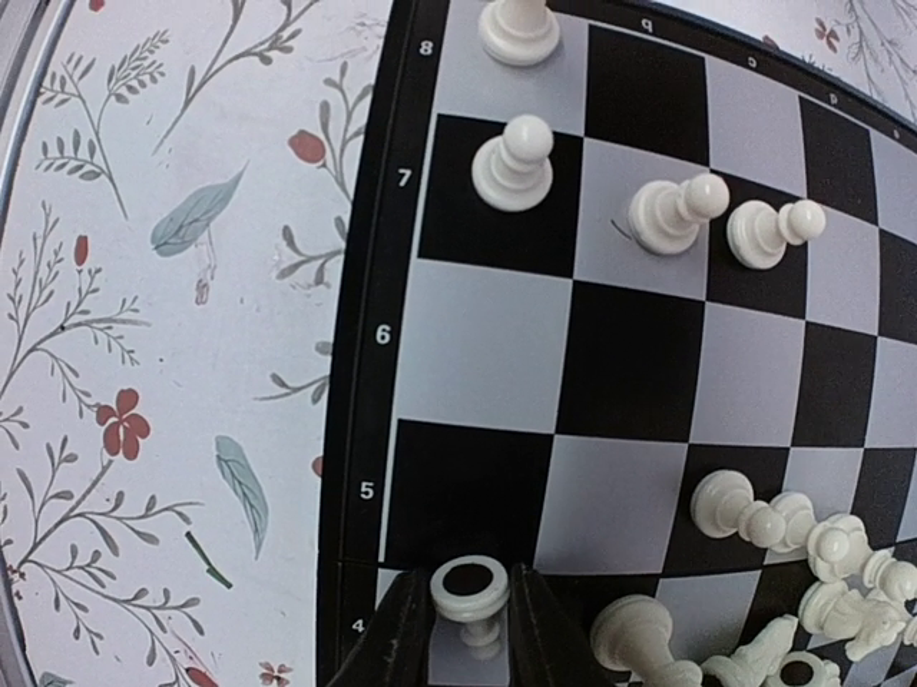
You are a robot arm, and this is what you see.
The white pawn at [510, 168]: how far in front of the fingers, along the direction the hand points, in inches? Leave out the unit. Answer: 1
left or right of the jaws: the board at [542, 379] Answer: right
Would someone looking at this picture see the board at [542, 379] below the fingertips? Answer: no
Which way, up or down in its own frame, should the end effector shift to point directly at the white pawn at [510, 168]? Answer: up
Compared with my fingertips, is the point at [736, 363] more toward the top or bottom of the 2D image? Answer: top
